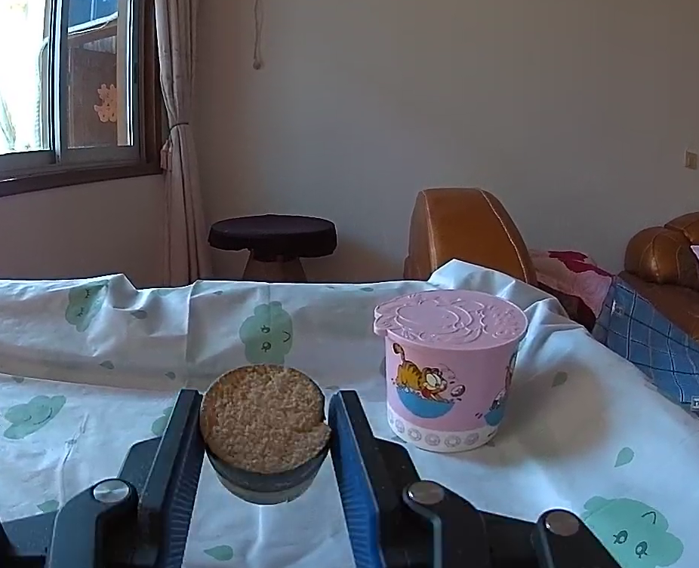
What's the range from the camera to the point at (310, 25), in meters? I'd say 2.241 m.
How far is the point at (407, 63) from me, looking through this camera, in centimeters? The depth is 221.8 cm.
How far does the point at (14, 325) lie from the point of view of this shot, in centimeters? The depth is 35.1 cm.
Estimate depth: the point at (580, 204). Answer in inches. It's roughly 87.9 in from the lens.
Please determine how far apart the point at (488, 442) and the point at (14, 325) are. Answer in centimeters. Just about 41.9 cm.
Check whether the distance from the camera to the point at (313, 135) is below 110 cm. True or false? False
